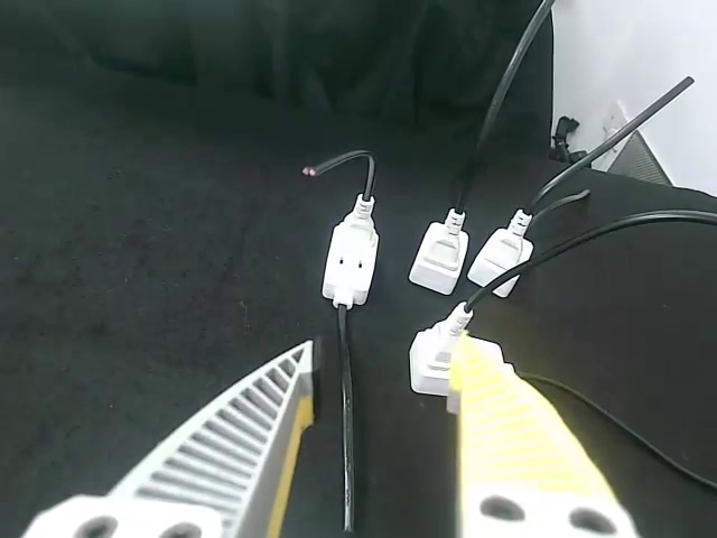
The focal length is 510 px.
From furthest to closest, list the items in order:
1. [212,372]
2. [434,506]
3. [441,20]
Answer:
[441,20] > [212,372] > [434,506]

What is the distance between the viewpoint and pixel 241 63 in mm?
436

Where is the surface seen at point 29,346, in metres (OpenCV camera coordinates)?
(-0.155, 0.042, 0.251)

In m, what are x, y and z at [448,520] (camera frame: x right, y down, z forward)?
(0.046, 0.116, 0.230)

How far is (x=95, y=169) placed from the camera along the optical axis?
34.4 cm

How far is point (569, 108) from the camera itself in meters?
1.179

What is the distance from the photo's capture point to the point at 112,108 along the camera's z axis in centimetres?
39.3

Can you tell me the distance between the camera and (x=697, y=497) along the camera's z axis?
258 mm

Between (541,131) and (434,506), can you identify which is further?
(541,131)

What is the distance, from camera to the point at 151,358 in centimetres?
25.7

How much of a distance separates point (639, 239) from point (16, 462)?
1.370ft

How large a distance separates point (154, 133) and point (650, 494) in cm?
38.4

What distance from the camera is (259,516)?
3.28 inches

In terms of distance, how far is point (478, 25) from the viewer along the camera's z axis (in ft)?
1.364

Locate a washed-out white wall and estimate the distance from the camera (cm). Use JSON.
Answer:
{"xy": [639, 66], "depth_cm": 98.9}

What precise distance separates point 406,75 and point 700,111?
0.696 meters

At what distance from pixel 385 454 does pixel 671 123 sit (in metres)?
0.940

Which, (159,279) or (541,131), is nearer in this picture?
(159,279)
